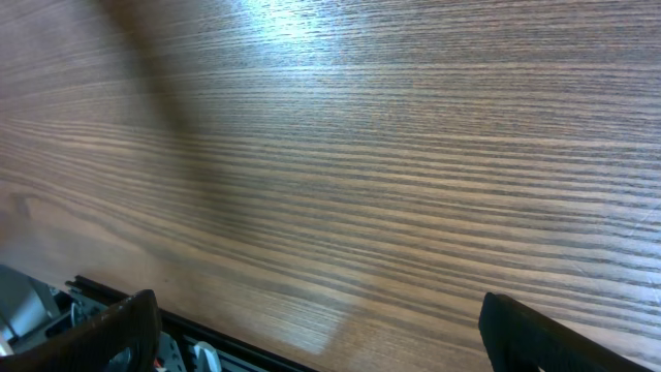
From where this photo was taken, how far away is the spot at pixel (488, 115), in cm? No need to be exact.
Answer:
Roughly 17 centimeters from the viewpoint.
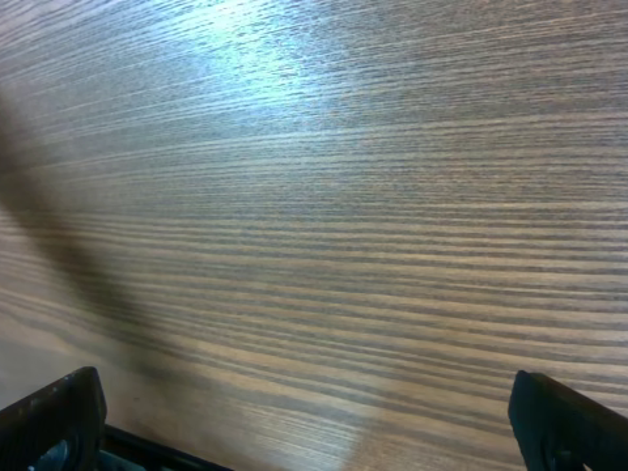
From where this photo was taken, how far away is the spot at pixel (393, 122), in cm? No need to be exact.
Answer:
Roughly 19 centimeters from the viewpoint.
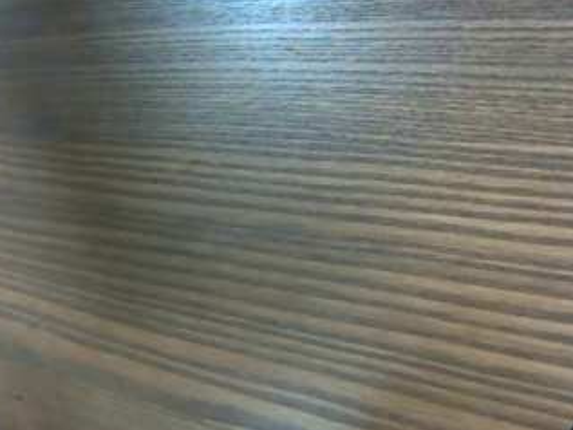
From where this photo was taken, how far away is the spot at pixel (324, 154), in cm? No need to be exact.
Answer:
Roughly 21 centimeters from the viewpoint.
